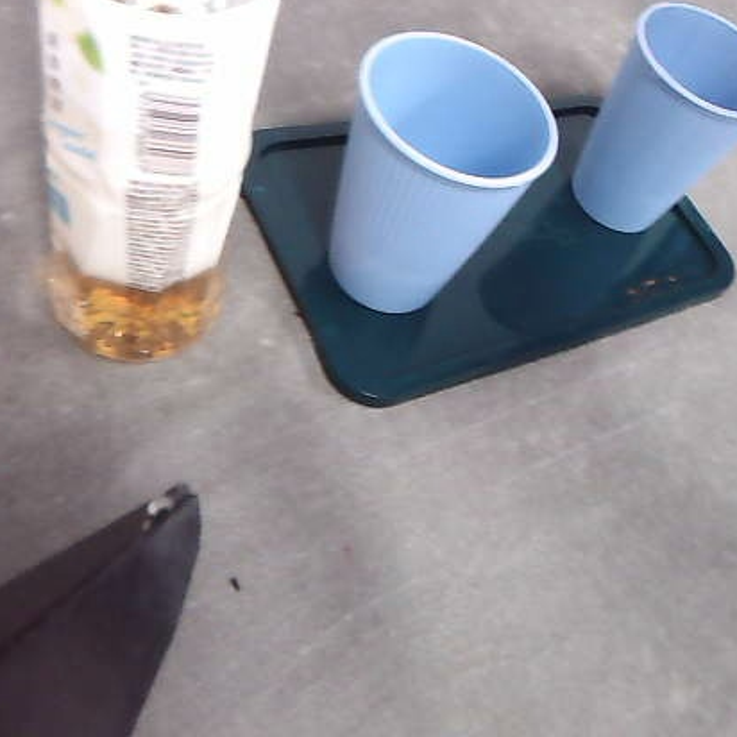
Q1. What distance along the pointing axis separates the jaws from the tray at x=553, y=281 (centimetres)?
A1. Around 31.3 cm to go.

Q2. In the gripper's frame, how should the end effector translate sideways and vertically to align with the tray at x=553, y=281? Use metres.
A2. You'd move 0.038 m right and 0.070 m down.

